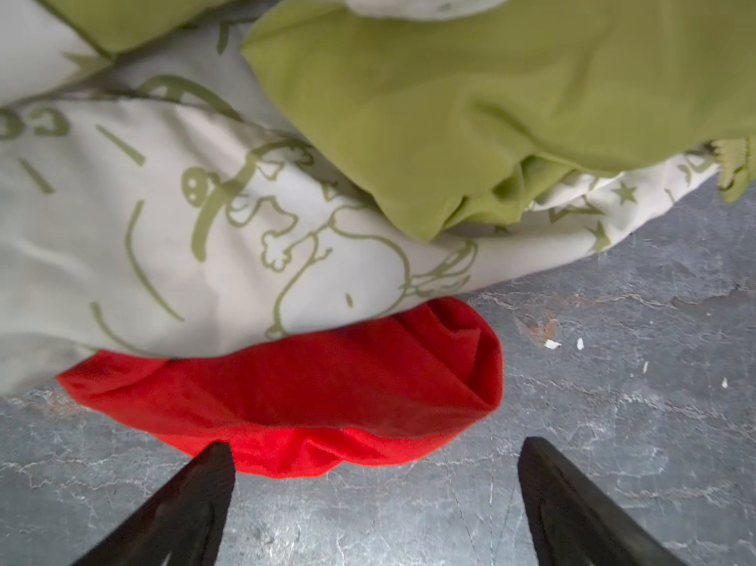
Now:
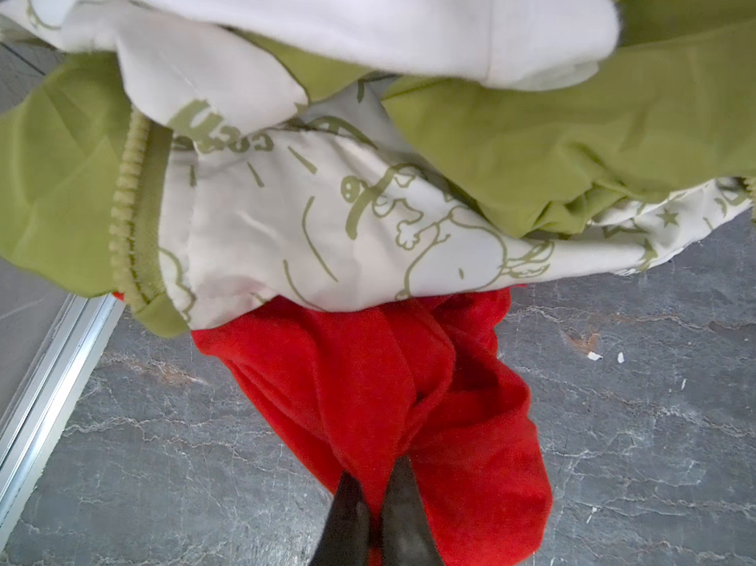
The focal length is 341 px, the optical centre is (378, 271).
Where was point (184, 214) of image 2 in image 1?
moved
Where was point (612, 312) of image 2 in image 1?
[571, 294]
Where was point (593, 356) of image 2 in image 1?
[551, 344]
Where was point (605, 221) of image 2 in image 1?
[551, 201]
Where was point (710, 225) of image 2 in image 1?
[672, 198]
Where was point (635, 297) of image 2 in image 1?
[595, 275]
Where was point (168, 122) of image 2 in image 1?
out of view
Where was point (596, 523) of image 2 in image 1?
hidden
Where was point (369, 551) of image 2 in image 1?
moved
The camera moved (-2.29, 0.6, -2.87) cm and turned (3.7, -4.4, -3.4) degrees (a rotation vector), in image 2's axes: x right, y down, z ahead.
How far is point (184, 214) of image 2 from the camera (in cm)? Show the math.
In image 1: it moved, so can't triangulate
Depth ≈ 8.7 cm
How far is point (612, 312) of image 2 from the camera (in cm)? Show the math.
In image 1: (571, 294)
Lens distortion: small
Corrected for the turn = (571, 294) rotated by (-3.7, 4.4, 3.4) degrees = (606, 331)
Disparity in y = 331 − 312 = 19 px
Pixels from centre = 331 − 271 = 60 px
Depth = (focal length × move down − pixels from centre × move ahead) ÷ disparity = (341 × 0.6 − 60 × (-2.87)) ÷ 19 = (204.6 − (-172.2)) ÷ 19 = 376.8 ÷ 19 = 19.8 cm
